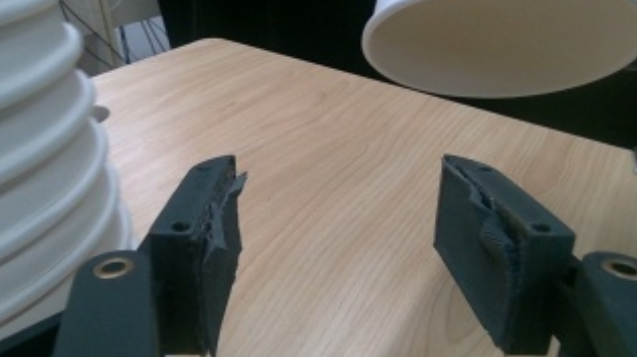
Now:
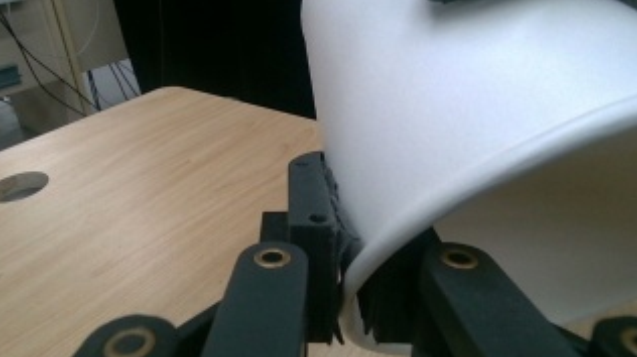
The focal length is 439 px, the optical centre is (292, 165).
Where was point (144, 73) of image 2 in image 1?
[175, 29]
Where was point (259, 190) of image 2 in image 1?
[300, 129]
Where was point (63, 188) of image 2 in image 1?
[123, 120]
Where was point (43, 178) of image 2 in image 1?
[105, 111]
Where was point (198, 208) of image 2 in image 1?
[246, 142]
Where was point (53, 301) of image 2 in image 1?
[127, 207]
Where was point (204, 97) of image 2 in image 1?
[245, 49]
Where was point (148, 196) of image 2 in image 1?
[200, 130]
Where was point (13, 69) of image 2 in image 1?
hidden
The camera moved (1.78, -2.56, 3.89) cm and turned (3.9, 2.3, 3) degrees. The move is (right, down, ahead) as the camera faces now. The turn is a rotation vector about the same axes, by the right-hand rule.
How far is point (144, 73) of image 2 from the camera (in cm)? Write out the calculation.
In image 1: (175, 29)
Lens distortion: small
Without the rotation = (175, 29) rotated by (-3.9, -2.3, -3) degrees = (152, 66)
Disparity in x = 152 − 144 = 8 px, too small to triangulate
Depth ≈ 147.2 cm
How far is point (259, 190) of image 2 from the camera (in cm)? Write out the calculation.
In image 1: (300, 129)
Lens distortion: small
Without the rotation = (300, 129) rotated by (-3.9, -2.3, -3) degrees = (281, 159)
Disparity in y = 159 − 190 = -31 px
Pixels from centre = 159 − 165 = -6 px
Depth = (focal length × move down − pixels from centre × move ahead) / disparity = (439 × (-2.56) − (-6) × 3.89) / (-31) = (-1123.84 − (-23.34)) / (-31) = -1100.5 / (-31) = 35.5 cm
